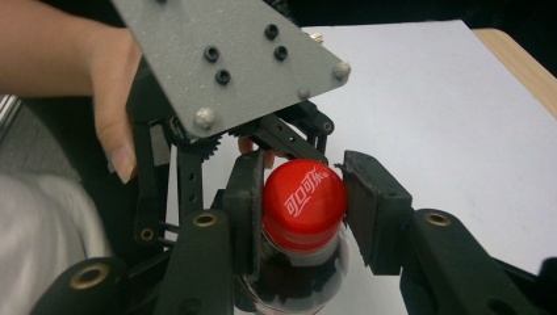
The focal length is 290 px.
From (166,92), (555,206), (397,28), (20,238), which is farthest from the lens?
(397,28)

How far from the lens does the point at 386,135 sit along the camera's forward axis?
1.141ft

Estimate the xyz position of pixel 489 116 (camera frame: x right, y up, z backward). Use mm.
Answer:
(280, 54, -375)

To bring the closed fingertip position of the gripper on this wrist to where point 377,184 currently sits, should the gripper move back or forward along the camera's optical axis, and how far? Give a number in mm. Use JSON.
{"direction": "back", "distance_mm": 35}

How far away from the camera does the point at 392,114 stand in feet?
1.210

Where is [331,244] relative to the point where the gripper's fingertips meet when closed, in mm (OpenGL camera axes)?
(14, -30, -7)

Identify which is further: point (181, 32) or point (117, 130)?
point (117, 130)

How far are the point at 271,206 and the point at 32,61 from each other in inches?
9.25

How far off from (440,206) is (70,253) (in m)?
0.371

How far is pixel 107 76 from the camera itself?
15.1 cm

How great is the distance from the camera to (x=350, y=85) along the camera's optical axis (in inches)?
15.68

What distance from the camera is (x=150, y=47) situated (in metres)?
0.080

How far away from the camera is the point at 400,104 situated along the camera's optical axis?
0.380 m

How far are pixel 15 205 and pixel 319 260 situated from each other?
302mm

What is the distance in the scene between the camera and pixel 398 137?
347 mm

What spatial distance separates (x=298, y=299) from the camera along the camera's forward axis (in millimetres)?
121

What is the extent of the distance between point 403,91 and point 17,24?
0.410 m

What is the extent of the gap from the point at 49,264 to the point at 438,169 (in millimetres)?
399

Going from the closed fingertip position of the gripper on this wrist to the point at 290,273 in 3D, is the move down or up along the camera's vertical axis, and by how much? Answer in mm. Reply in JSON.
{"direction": "down", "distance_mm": 40}

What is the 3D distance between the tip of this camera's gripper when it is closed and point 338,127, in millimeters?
252

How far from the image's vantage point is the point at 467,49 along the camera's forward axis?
18.14 inches

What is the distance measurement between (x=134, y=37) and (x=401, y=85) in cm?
39.4

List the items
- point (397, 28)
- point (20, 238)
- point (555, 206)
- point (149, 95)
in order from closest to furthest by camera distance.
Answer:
point (149, 95) < point (20, 238) < point (555, 206) < point (397, 28)

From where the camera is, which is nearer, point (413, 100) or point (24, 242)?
point (24, 242)

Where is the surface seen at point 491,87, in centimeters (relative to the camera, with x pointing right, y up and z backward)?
(30.9, 10.1, -40.9)

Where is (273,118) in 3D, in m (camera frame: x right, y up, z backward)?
(-0.002, 0.021, -0.154)

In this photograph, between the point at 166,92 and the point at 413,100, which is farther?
the point at 413,100
